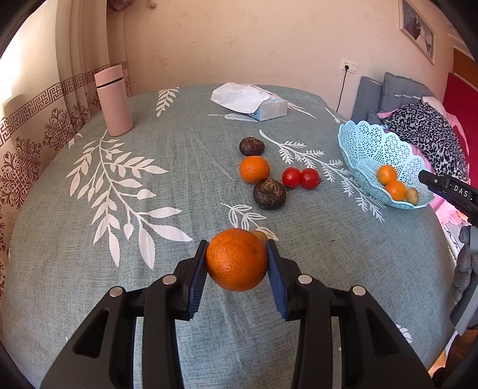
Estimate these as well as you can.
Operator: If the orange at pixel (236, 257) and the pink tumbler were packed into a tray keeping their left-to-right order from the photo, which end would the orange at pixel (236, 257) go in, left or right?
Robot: right
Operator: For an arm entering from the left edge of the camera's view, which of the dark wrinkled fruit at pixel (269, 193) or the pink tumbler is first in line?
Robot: the pink tumbler
